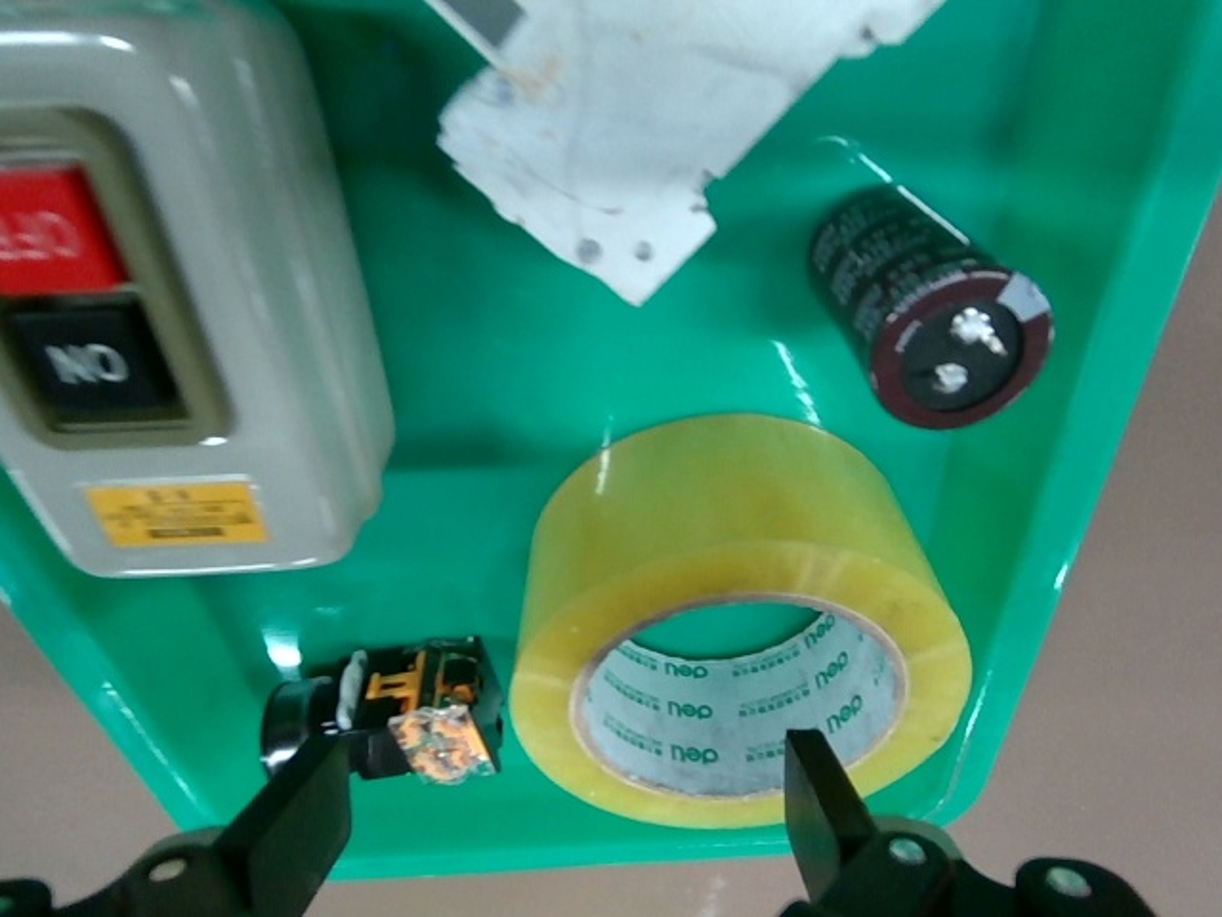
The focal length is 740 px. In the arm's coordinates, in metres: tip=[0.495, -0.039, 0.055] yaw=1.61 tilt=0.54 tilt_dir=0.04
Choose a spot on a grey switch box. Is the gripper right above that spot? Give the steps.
Grey switch box: at (161, 363)
Spot straight below the gripper: (573, 695)
Error right in the image ≈ -0.063 m
Error up in the image ≈ 0.091 m
Image right, in the arm's axes = (cos(yaw), sin(yaw)) = (cos(1.61), sin(1.61)) = (-0.039, 0.999)
Image up, in the arm's axes = (-sin(yaw), cos(yaw)) = (-0.999, -0.039)
Move = error right × image right + error up × image up = -0.063 × (-0.039, 0.999) + 0.091 × (-0.999, -0.039) = (-0.088, -0.066) m
Target = tip + move = (0.495, -0.039) + (-0.088, -0.066) = (0.407, -0.105) m
Distance to move = √((-0.088)² + (-0.066)²) = 0.110 m
Lined up (within 0.02 m)? 0.110 ≥ 0.02, so no
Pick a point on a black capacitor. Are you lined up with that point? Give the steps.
Black capacitor: at (927, 333)
Spot straight below the gripper: (573, 695)
Error right in the image ≈ 0.063 m
Error up in the image ≈ 0.093 m
Image right, in the arm's axes = (cos(yaw), sin(yaw)) = (cos(1.61), sin(1.61)) = (-0.039, 0.999)
Image up, in the arm's axes = (-sin(yaw), cos(yaw)) = (-0.999, -0.039)
Move = error right × image right + error up × image up = 0.063 × (-0.039, 0.999) + 0.093 × (-0.999, -0.039) = (-0.095, 0.059) m
Target = tip + move = (0.495, -0.039) + (-0.095, 0.059) = (0.400, 0.020) m
Distance to move = √((-0.095)² + 0.059²) = 0.112 m
Lined up (within 0.02 m)? 0.112 ≥ 0.02, so no
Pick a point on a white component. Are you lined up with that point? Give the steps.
White component: at (611, 134)
Spot straight below the gripper: (573, 695)
Error right in the image ≈ 0.013 m
Error up in the image ≈ 0.121 m
Image right, in the arm's axes = (cos(yaw), sin(yaw)) = (cos(1.61), sin(1.61)) = (-0.039, 0.999)
Image up, in the arm's axes = (-sin(yaw), cos(yaw)) = (-0.999, -0.039)
Move = error right × image right + error up × image up = 0.013 × (-0.039, 0.999) + 0.121 × (-0.999, -0.039) = (-0.121, 0.008) m
Target = tip + move = (0.495, -0.039) + (-0.121, 0.008) = (0.374, -0.031) m
Distance to move = √((-0.121)² + 0.008²) = 0.121 m
Lined up (within 0.02 m)? 0.121 ≥ 0.02, so no
